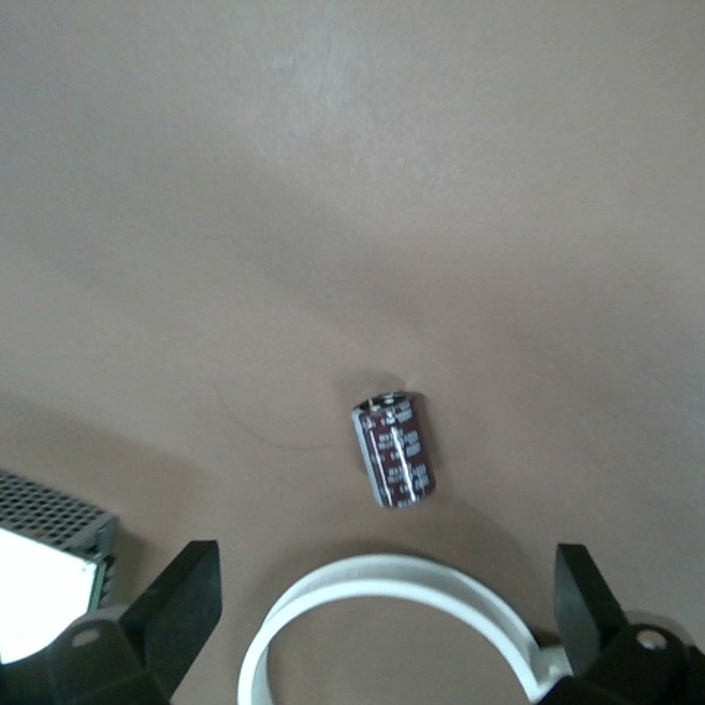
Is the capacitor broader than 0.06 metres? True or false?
false

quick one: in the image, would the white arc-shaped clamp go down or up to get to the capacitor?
up

